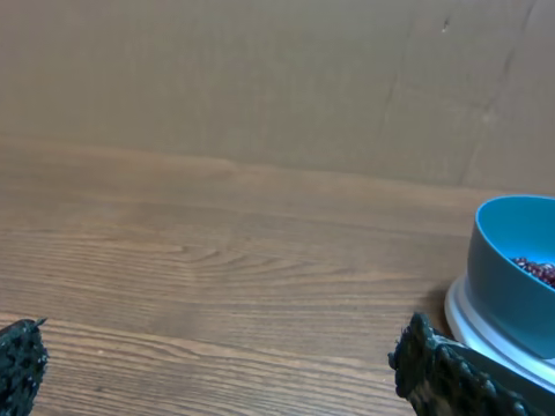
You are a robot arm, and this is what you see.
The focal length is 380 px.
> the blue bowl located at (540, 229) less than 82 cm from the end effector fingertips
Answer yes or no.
yes
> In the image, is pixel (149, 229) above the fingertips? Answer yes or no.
yes
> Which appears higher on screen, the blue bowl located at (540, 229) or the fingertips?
the blue bowl located at (540, 229)
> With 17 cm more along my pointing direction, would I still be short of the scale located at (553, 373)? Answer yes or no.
no
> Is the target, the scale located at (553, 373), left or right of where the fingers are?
right
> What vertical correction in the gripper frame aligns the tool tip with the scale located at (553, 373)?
down 14.0 cm
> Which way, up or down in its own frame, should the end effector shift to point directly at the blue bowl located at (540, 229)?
down
